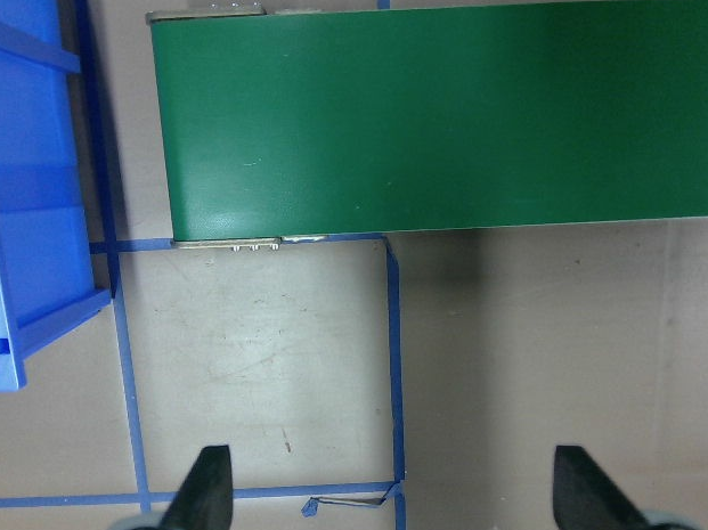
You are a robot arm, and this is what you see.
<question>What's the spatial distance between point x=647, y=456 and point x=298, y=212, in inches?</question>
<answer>15.7</answer>
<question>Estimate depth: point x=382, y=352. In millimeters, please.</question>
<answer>473</answer>
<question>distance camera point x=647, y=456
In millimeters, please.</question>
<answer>493</answer>
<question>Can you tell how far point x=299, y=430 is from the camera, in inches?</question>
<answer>19.1</answer>
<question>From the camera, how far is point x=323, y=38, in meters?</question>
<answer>0.363</answer>
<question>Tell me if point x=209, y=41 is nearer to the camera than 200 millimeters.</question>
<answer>no</answer>
